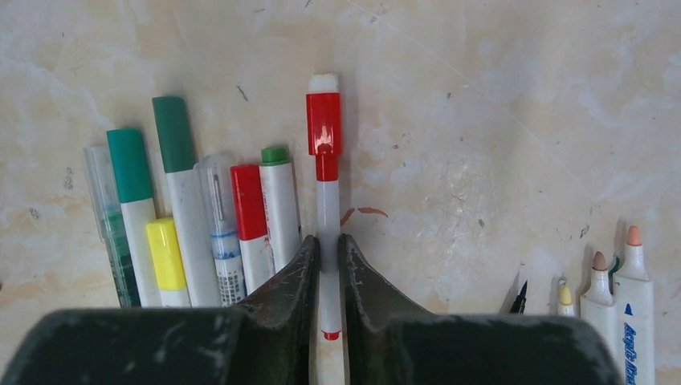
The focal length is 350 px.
How far does the camera sit from the spot at pixel column 489, row 54? No need to be exact.
=> I'd estimate 0.13 meters.
Can you tell how far the spot at pixel column 174, row 153 is from the camera? No need to be exact.
=> 0.14 meters or so.
I need to know which is nearer the camera, the spot at pixel column 120, row 261 or the spot at pixel column 316, row 253.
=> That would be the spot at pixel column 316, row 253.
Range to the spot at pixel column 192, row 122? No need to be exact.
=> Roughly 0.15 meters.
is the camera less than 0.28 meters away from the spot at pixel column 17, row 208
=> yes
